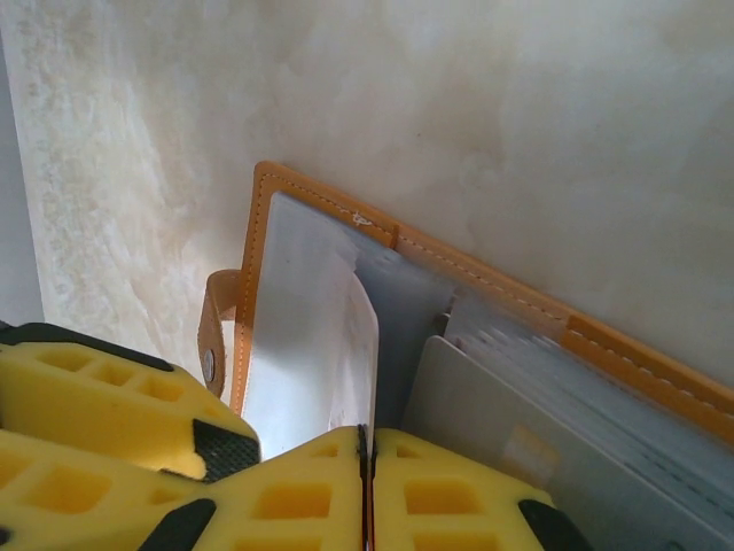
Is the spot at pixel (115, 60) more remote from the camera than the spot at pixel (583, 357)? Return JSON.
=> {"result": true}
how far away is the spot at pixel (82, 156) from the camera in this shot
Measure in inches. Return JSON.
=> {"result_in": 11.2}
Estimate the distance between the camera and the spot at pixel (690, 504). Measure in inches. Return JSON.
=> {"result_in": 2.8}
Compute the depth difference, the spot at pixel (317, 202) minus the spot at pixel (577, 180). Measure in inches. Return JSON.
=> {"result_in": 1.8}
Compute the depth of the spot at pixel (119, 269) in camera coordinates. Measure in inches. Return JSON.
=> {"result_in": 10.6}
